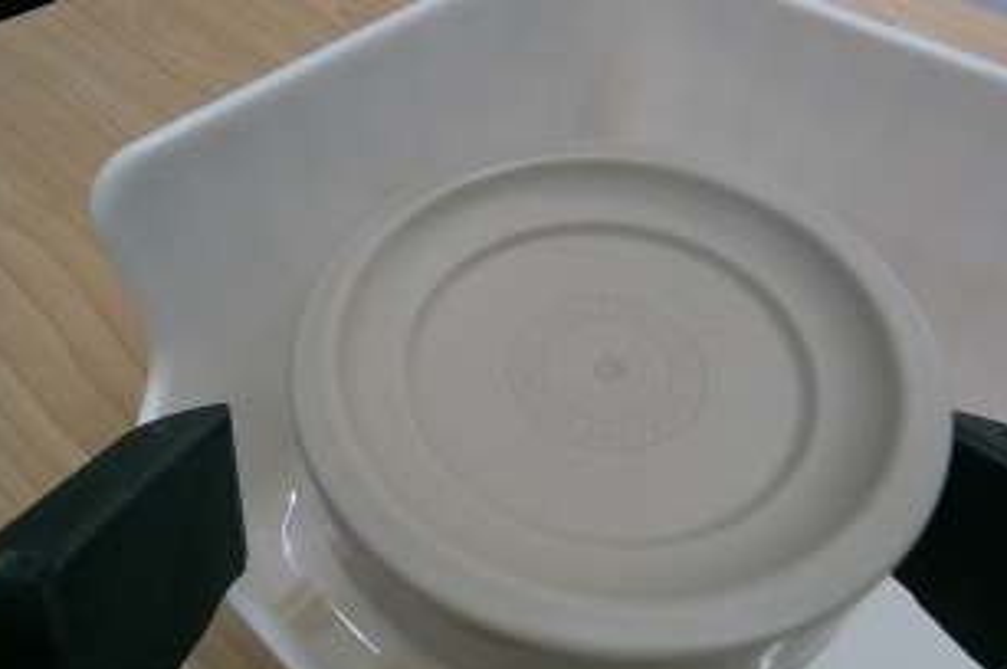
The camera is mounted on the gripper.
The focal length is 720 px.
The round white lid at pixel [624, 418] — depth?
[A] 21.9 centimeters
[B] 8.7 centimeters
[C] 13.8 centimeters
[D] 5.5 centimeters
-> [B]
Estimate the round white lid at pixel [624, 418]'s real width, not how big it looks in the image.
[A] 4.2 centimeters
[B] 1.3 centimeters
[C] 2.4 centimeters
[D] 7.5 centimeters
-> [D]
